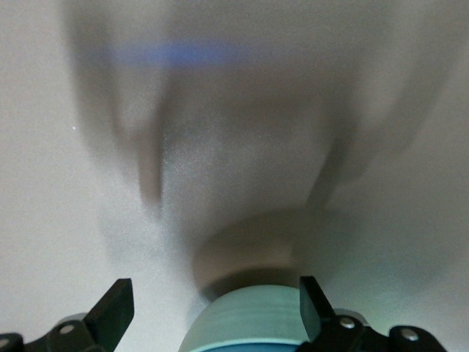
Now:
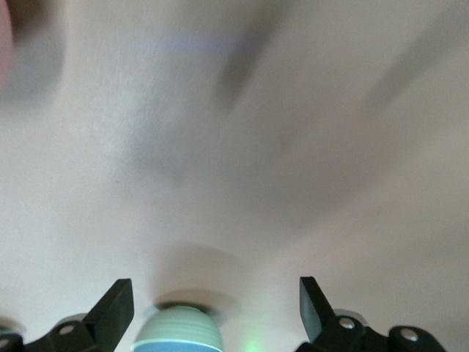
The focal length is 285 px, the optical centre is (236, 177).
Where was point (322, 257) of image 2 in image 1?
out of view
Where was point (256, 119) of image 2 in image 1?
out of view
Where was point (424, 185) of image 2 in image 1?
out of view
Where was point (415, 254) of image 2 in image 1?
out of view
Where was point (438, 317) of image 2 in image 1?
out of view
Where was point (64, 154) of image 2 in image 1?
out of view
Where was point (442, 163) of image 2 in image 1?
out of view
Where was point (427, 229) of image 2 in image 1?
out of view
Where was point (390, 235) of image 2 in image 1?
out of view
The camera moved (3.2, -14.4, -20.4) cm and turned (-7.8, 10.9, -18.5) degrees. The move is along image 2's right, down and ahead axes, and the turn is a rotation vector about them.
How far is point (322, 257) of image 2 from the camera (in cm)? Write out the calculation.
Same point in image 1: out of view, so can't triangulate
Estimated depth ≈ 31.4 cm
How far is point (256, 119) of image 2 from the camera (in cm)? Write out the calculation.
Same point in image 1: out of view, so can't triangulate
Estimated depth ≈ 18.9 cm
